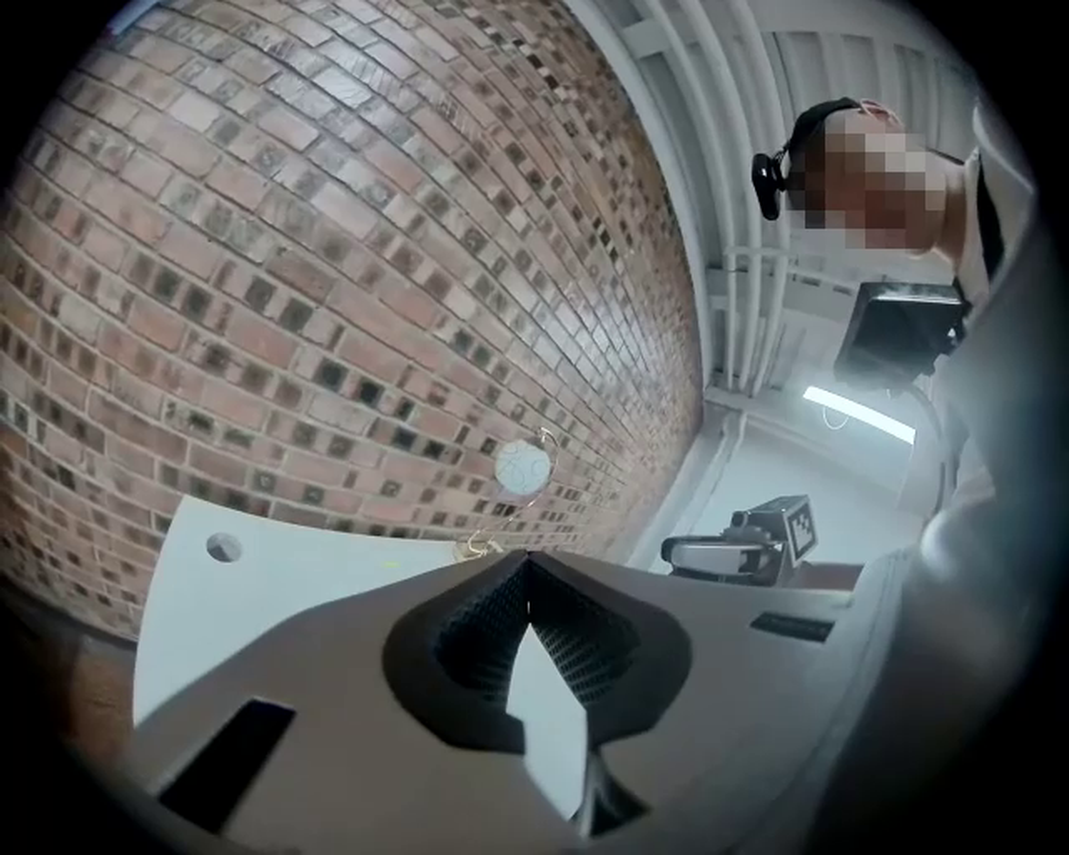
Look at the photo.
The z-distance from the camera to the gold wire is 24.3 inches.
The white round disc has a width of 5.2 inches.
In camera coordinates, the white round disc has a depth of 23.0 inches.
